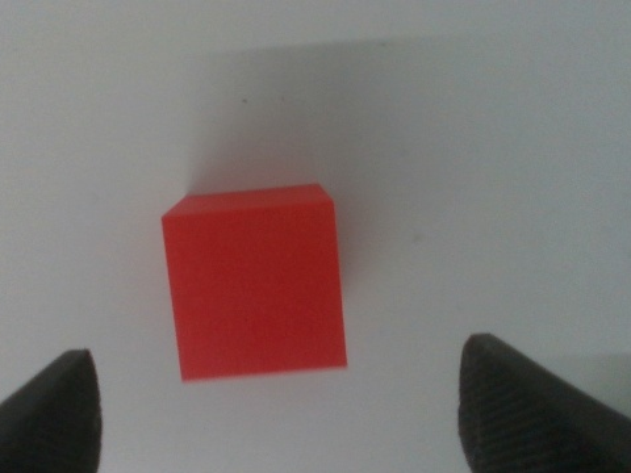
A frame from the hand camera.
Sideways and up-down adjustment to point the claw at the red cube at pixel <251, 241>?
Answer: left: 0.7 cm, then up: 1.2 cm
